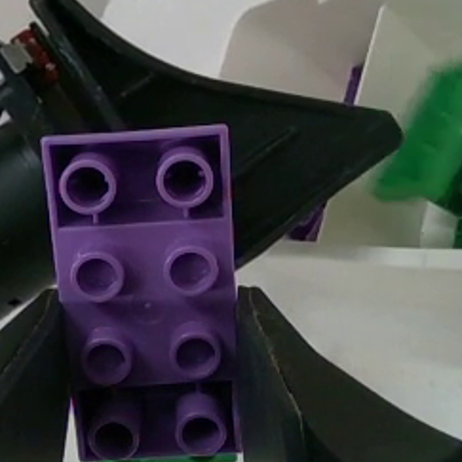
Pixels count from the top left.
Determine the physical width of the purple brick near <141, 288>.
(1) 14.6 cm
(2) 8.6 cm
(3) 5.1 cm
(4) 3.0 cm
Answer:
4
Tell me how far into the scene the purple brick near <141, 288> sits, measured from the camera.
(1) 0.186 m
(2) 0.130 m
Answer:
2
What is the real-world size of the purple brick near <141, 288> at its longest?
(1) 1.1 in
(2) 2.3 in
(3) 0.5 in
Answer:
2
